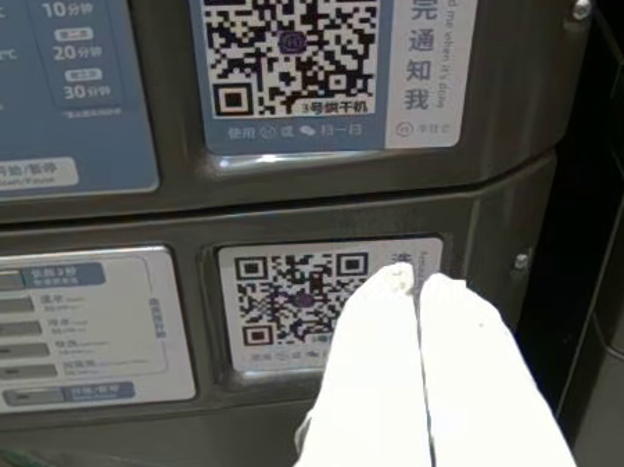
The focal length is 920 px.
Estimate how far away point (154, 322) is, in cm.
41.7
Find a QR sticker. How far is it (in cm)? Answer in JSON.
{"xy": [291, 11], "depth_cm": 31.2}
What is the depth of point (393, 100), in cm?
34.5
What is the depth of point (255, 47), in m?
0.322
